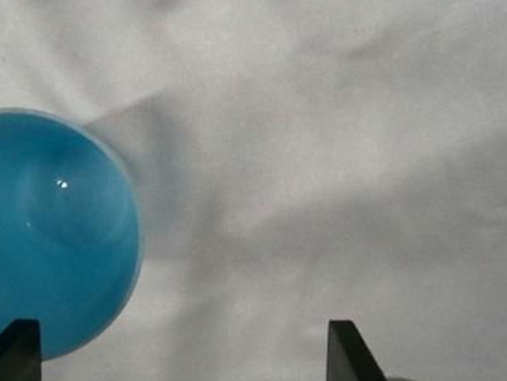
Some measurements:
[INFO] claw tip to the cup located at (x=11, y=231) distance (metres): 0.094
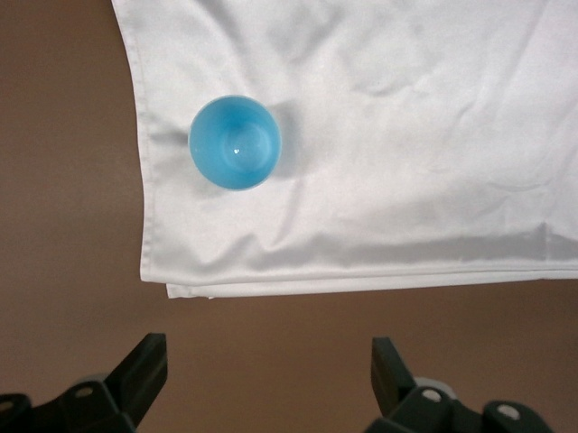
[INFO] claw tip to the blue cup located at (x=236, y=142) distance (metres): 0.247
